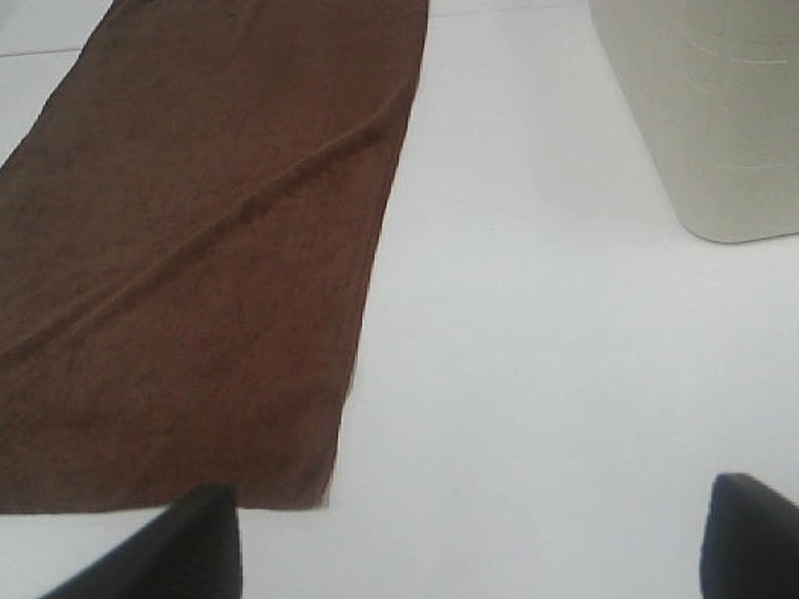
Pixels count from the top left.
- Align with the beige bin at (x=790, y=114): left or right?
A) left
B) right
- B
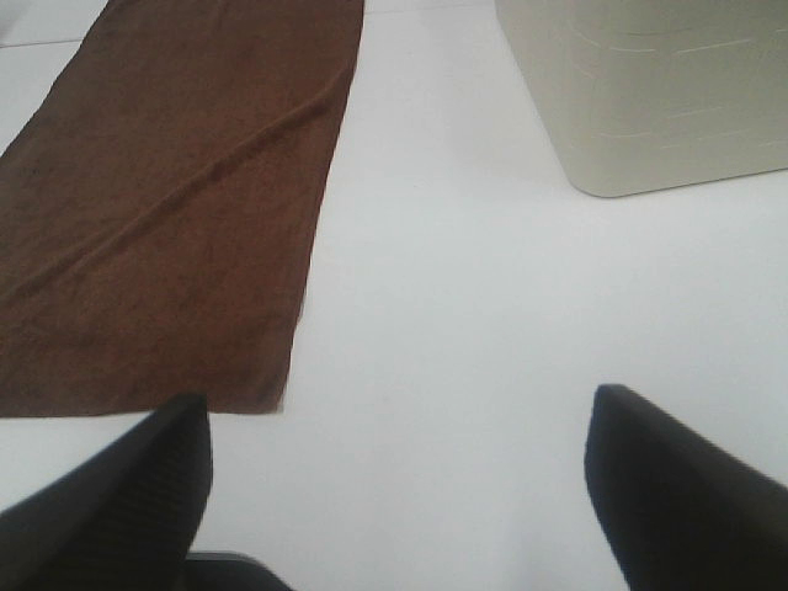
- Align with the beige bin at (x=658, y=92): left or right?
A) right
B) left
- A
